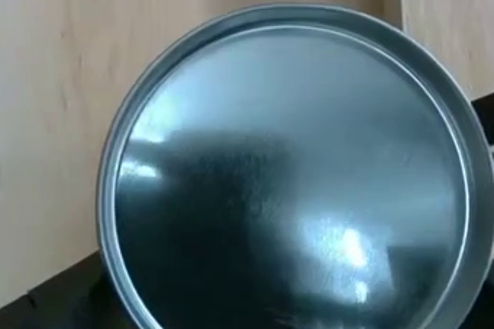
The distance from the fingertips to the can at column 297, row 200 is 2.9cm.
